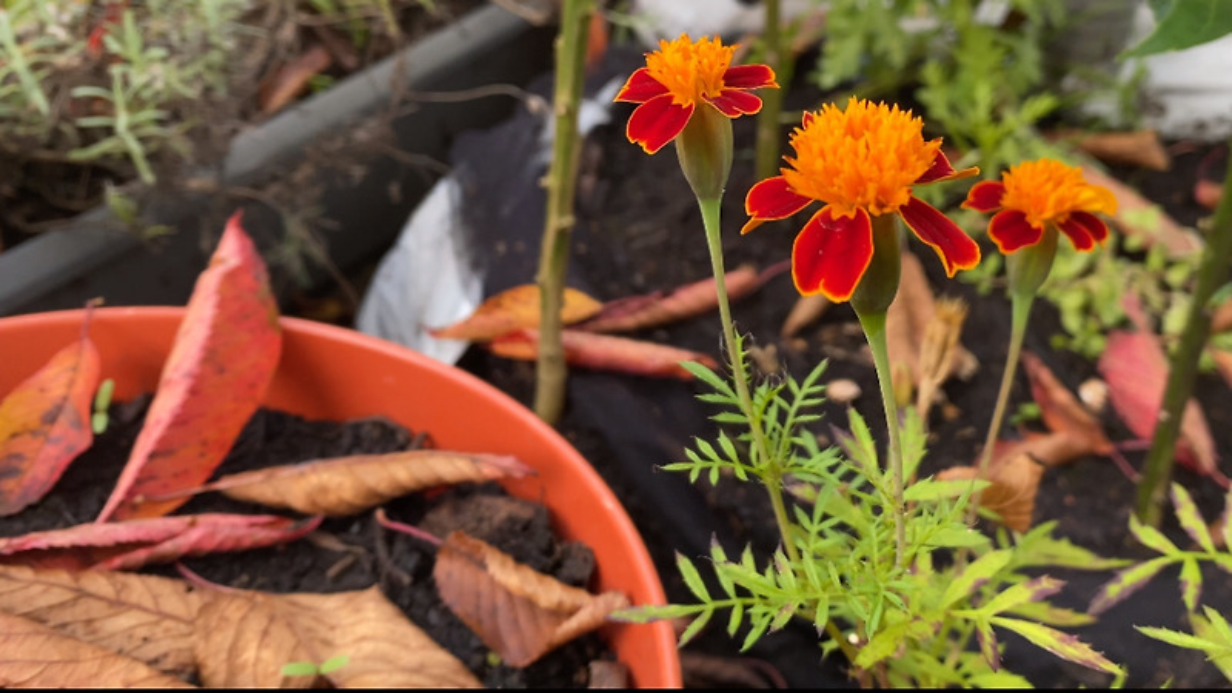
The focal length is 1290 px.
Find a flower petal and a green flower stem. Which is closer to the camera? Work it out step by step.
Flower petal: pixel (832, 254), depth ≈ 19.1 cm
Green flower stem: pixel (741, 376), depth ≈ 22.3 cm
Comparison: 19.1 < 22.3
Answer: flower petal
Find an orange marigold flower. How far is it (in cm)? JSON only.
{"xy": [855, 193], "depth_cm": 18.9}
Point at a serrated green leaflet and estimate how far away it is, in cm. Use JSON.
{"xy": [1058, 644], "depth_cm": 22.7}
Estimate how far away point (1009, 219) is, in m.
0.239
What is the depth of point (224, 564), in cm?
32.6
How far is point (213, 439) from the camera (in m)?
0.331
